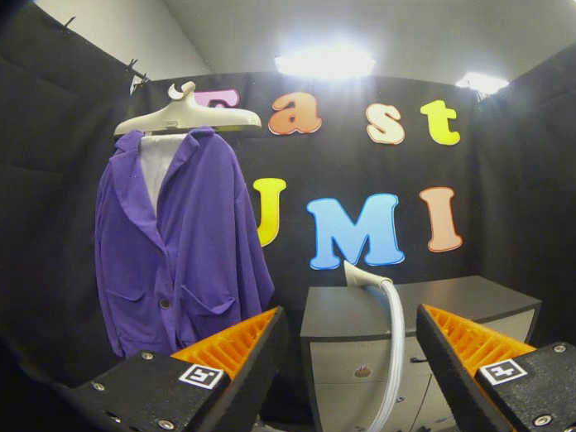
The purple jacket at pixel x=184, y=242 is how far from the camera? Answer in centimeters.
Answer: ~47.4 cm
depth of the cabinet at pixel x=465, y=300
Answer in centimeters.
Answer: ~47.9 cm
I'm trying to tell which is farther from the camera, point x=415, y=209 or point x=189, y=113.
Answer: Point x=415, y=209
